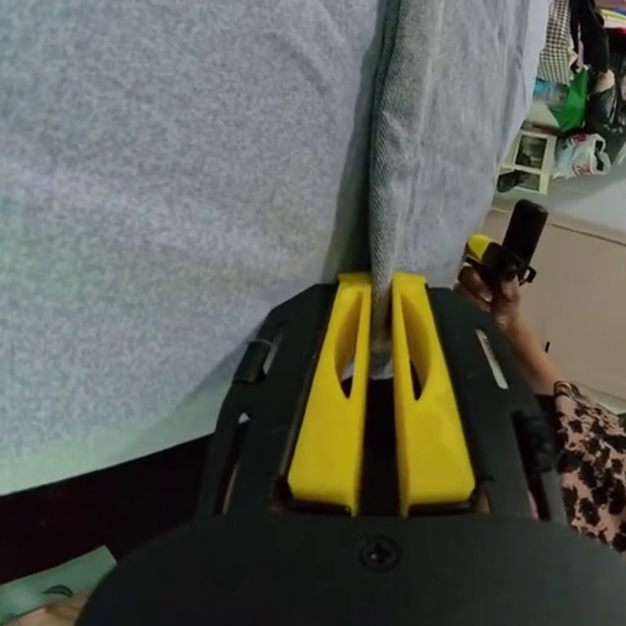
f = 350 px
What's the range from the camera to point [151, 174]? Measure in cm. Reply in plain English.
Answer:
In this image, the depth of point [151, 174] is roughly 7.8 centimeters.
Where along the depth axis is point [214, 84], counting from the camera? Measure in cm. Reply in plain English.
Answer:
The estimated depth of point [214, 84] from the camera is 8.0 centimeters.
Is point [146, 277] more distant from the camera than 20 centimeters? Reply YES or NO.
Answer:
NO
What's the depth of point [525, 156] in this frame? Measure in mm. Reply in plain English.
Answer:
Point [525, 156] is at a depth of 1537 millimeters.
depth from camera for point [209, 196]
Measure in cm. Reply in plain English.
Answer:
The distance from the camera to point [209, 196] is 9.4 centimeters.
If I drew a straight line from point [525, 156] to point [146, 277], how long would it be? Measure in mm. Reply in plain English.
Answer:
The estimated distance from point [146, 277] to point [525, 156] is 2054 millimeters.
